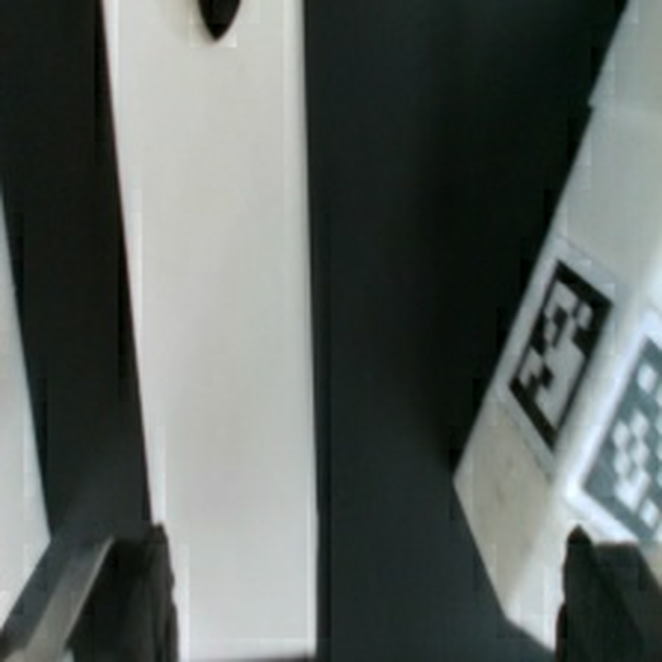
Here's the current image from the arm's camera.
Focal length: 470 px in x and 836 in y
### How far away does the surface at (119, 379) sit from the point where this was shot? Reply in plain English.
The camera sees the surface at (119, 379) at a depth of 4.8 inches.

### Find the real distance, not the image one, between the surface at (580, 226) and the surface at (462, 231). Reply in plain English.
Measured in 3D, the distance from the surface at (580, 226) to the surface at (462, 231) is 1.1 inches.

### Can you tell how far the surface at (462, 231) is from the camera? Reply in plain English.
The surface at (462, 231) has a depth from the camera of 4.7 inches.

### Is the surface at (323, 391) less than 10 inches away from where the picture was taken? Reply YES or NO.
YES

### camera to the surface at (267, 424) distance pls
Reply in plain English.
The surface at (267, 424) is at a depth of 5.0 inches.

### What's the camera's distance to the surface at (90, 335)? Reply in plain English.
The depth at the surface at (90, 335) is 4.7 inches.

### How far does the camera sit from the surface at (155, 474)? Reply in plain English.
The distance between the lens and the surface at (155, 474) is 5.0 inches.

